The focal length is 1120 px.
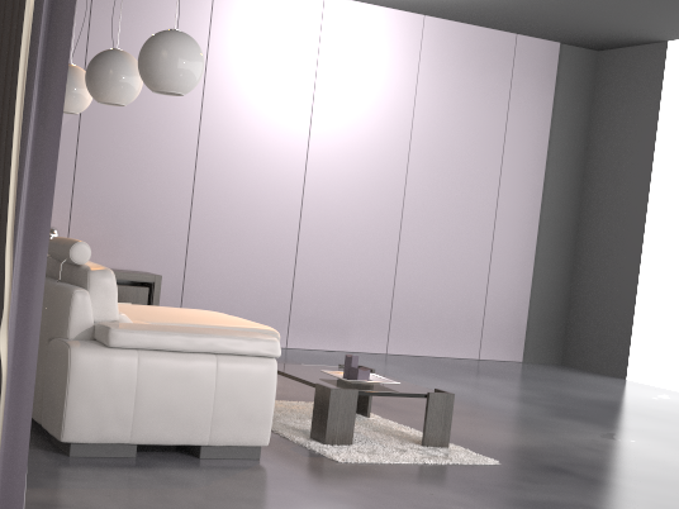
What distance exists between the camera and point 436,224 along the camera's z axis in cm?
1021

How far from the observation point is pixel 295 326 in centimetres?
959

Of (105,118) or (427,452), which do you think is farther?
(105,118)

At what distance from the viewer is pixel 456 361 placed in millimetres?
10153

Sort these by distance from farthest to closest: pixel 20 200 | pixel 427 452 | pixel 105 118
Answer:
pixel 105 118 > pixel 427 452 > pixel 20 200

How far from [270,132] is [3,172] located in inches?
276

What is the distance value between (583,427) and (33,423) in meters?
3.49

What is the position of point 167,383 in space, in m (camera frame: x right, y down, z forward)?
(-0.70, 0.53, 4.53)

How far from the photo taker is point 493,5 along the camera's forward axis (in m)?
9.39

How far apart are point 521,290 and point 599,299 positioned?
71cm

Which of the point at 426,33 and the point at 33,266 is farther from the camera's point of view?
the point at 426,33

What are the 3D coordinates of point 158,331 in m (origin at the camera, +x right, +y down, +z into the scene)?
(-0.73, 0.31, 4.52)

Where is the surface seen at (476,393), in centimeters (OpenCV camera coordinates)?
(96, 98, 803)

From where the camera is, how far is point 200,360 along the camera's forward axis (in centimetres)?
461

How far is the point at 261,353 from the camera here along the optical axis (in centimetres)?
473

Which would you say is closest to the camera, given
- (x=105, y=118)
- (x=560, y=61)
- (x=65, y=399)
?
(x=65, y=399)

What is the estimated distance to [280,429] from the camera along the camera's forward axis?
5503 mm

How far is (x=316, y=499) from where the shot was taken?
420 centimetres

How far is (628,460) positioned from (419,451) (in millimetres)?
1259

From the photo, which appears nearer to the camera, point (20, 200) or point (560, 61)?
point (20, 200)

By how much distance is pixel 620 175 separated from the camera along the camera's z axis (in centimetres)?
1060

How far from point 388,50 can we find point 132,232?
2798 millimetres

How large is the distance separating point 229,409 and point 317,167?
511cm
